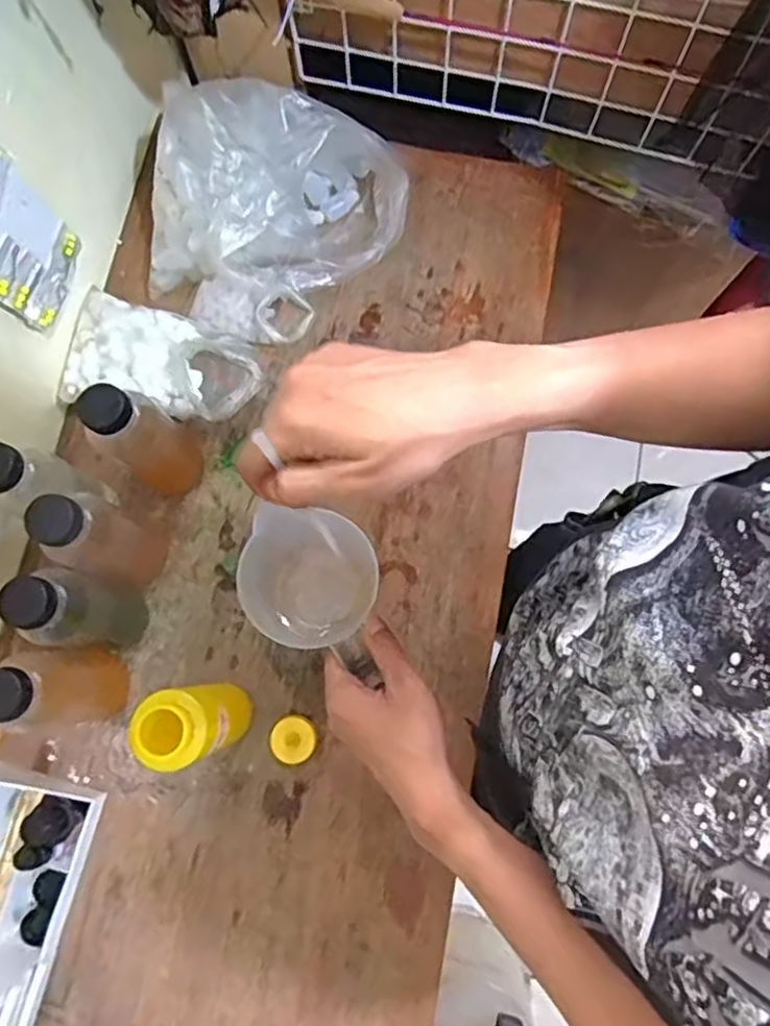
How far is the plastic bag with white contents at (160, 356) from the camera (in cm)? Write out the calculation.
Edge pixels: (71, 338), (257, 393)
Real size ≈ 20.6 cm
Apparent size = sqrt((257 - 71)^2 + (393 - 338)^2) = 194 px
Focal length ≈ 680 px
Distance from the camera = focal length * real size / apparent size = 680 * 20.6 / 194 = 72.2 cm
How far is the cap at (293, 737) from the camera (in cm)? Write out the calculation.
Edge pixels: (293, 714), (293, 766)
Real size ≈ 5.1 cm
Apparent size = 766 - 714 = 52 px
Distance from the camera = focal length * real size / apparent size = 680 * 5.1 / 52 = 66.7 cm
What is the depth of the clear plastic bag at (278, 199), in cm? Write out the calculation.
Edge pixels: (152, 186), (408, 186)
Real size ≈ 27.0 cm
Apparent size = 408 - 152 = 256 px
Distance from the camera = focal length * real size / apparent size = 680 * 27.0 / 256 = 71.7 cm
